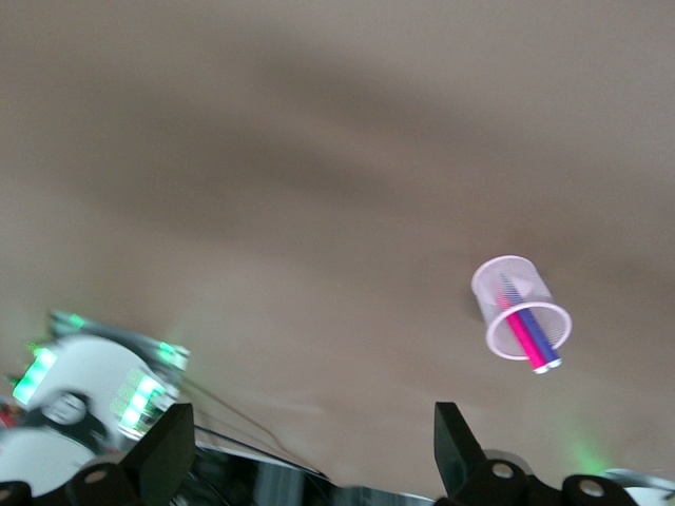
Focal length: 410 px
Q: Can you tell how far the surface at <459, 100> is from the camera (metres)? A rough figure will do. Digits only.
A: 0.40
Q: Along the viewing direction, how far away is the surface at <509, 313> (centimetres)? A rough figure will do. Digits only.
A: 43
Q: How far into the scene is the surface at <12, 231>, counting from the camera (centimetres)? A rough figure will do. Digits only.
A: 51
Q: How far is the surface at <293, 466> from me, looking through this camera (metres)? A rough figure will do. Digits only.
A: 0.81
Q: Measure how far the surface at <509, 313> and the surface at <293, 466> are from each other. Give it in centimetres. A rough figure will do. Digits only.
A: 58
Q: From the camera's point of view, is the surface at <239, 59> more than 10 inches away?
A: yes
